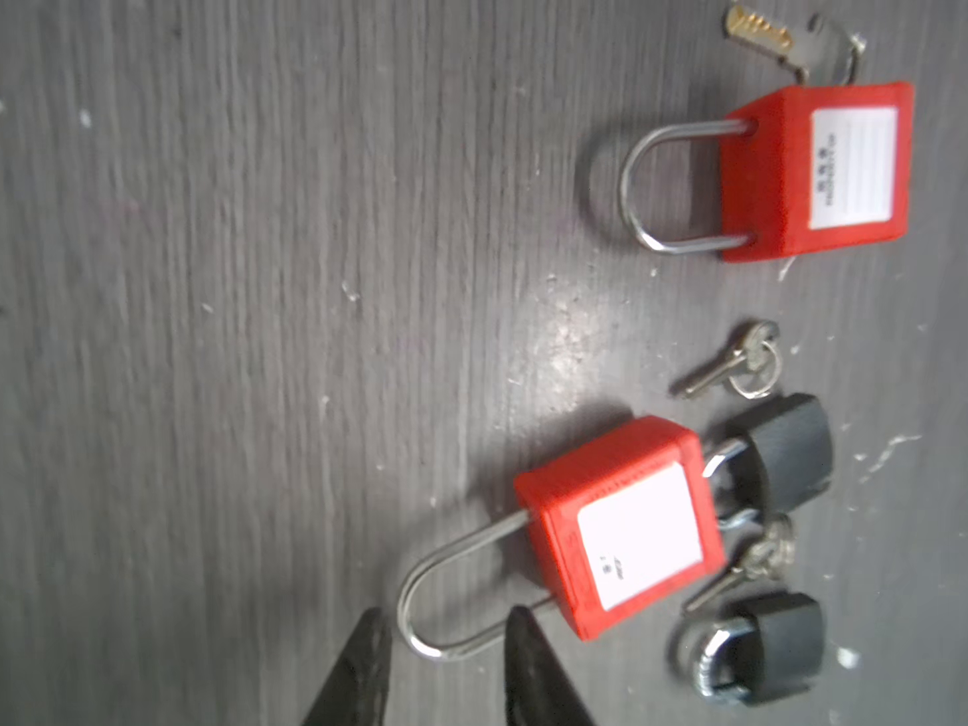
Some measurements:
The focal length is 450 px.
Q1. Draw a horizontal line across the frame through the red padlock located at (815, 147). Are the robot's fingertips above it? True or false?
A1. False.

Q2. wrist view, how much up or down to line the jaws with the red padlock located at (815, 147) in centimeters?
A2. up: 8.6

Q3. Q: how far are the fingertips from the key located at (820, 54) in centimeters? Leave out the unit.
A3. 18.6

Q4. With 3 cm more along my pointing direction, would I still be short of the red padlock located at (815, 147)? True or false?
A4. True.

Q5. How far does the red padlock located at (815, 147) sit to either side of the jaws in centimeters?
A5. right: 9.6

